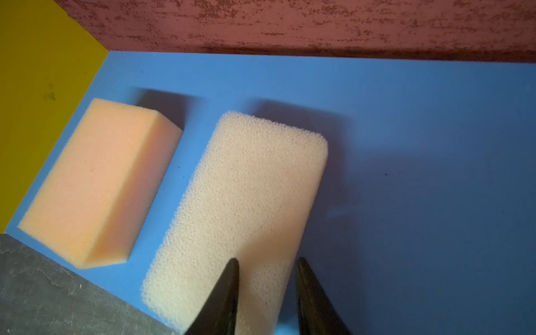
Operator: Give the horizontal offset in the image from the fingertips to the sponge @ x=243, y=213. A rough figure will do.
Robot: left by 1 centimeter
Operator: Where is the sponge @ x=243, y=213 vertically relative to where my hand is pointing, in the wrist camera image? A rough figure will do.
Robot: up by 2 centimeters
